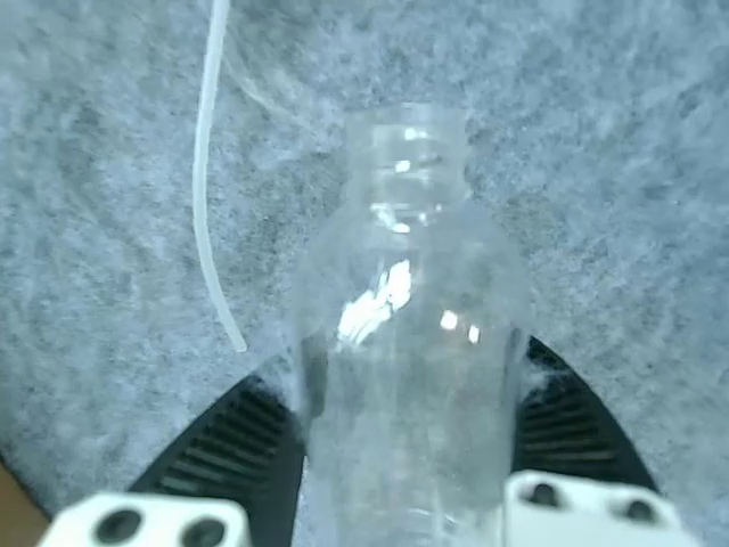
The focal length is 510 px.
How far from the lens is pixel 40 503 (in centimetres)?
17.8

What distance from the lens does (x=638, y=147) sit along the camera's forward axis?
0.390 ft

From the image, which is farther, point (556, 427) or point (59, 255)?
point (59, 255)

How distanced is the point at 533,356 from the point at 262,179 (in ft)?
0.25

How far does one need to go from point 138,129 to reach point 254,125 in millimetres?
29

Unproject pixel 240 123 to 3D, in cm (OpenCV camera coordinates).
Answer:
(-3.0, -3.6, 12.5)

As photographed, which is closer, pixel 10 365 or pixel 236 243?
pixel 236 243

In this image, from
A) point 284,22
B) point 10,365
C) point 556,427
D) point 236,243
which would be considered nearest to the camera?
point 556,427

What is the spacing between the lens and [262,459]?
0.09 meters

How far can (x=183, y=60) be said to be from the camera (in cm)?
12.1

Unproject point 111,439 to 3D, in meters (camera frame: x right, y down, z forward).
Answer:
(-0.081, 0.054, 0.166)

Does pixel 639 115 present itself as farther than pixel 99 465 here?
No

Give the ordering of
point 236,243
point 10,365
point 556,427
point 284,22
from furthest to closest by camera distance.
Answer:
point 10,365 → point 236,243 → point 284,22 → point 556,427

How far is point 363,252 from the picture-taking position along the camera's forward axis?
0.12 m

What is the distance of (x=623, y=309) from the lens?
134mm

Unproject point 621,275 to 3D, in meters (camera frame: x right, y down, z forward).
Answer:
(0.065, 0.001, 0.131)

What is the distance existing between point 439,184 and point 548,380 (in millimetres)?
49

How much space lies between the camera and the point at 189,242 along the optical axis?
138 mm

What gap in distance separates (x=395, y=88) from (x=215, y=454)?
8.6cm

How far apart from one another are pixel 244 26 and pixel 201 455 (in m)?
0.09

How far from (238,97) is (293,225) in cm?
3.3

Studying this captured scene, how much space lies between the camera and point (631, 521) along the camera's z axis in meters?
0.07

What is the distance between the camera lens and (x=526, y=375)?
0.350ft
